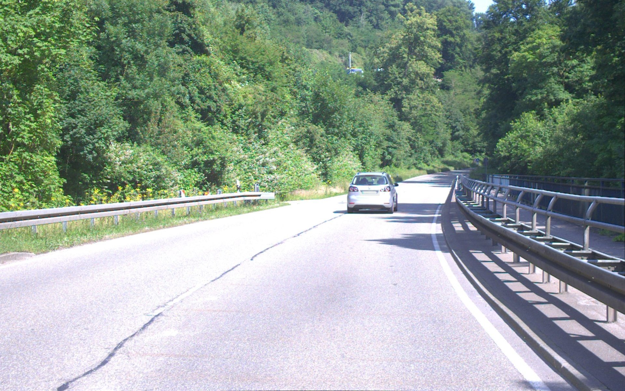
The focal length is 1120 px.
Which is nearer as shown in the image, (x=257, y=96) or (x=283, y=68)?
(x=257, y=96)

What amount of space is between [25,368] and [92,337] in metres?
1.57

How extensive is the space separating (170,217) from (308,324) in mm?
19492

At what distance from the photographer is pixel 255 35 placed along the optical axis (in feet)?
246

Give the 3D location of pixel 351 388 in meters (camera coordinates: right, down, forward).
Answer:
(0.30, 1.41, 8.05)

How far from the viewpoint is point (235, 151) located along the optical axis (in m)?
56.2

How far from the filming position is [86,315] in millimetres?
11516

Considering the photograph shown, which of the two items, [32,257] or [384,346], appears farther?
[32,257]

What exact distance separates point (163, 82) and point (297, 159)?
14103 mm

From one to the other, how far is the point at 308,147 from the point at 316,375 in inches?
2533

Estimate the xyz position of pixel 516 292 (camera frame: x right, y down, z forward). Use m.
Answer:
(2.54, 1.23, 13.76)

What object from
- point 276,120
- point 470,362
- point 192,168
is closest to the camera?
point 470,362

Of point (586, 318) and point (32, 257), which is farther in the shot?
point (32, 257)

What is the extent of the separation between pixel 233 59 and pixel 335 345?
178 feet

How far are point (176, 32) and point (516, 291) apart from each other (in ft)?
142

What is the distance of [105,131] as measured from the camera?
41461 millimetres

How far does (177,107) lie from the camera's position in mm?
50453

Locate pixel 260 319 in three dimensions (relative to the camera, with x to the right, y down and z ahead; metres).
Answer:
(-0.52, 1.31, 11.55)

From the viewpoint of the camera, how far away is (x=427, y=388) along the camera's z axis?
26.4 ft

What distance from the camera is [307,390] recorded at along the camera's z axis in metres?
7.85

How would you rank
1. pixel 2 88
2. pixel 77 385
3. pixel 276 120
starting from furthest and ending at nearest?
1. pixel 276 120
2. pixel 2 88
3. pixel 77 385

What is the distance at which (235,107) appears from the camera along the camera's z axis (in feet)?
217

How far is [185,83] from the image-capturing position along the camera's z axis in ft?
181
